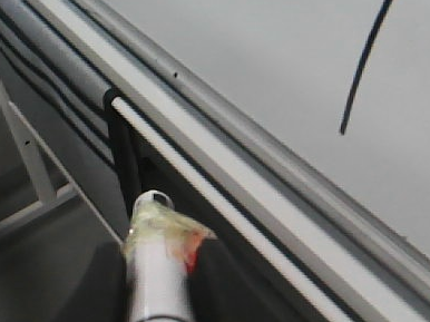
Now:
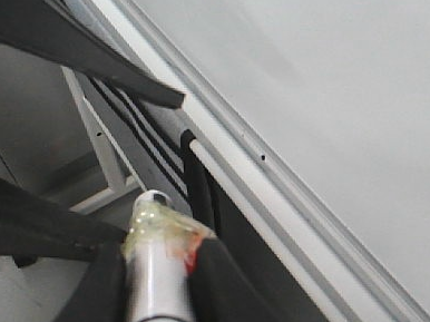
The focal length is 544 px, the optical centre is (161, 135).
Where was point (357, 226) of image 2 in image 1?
[256, 117]
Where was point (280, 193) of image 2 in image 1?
[192, 115]
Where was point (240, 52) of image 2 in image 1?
out of view
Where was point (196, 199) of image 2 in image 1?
[122, 165]
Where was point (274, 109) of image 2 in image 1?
[181, 22]
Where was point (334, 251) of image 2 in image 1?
[241, 155]
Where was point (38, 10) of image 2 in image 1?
moved
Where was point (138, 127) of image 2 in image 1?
[64, 103]
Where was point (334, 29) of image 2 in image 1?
out of view
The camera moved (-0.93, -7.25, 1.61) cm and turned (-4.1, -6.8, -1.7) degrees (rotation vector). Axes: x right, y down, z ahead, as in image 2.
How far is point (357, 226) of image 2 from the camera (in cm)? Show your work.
In image 1: (256, 117)
Lens distortion: small
With the camera's turn undone = (256, 117) rotated by (4.1, 6.8, 1.7) degrees = (326, 81)
Shift in y = 81 − 226 = -145 px
Pixels from centre = 81 − 135 = -54 px
Depth = (focal length × move down − pixels from centre × move ahead) / shift = (544 × (-7.25) − (-54) × 1.61) / (-145) = (-3944 − (-86.94)) / (-145) = -3857.06 / (-145) = 26.6 cm
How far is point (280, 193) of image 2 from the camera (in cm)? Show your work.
In image 1: (192, 115)
Lens distortion: small
With the camera's turn undone = (192, 115) rotated by (4.1, 6.8, 1.7) degrees = (259, 77)
Shift in y = 77 − 193 = -116 px
Pixels from centre = 77 − 135 = -58 px
Depth = (focal length × move down − pixels from centre × move ahead) / shift = (544 × (-7.25) − (-58) × 1.61) / (-116) = (-3944 − (-93.38)) / (-116) = -3850.62 / (-116) = 33.2 cm
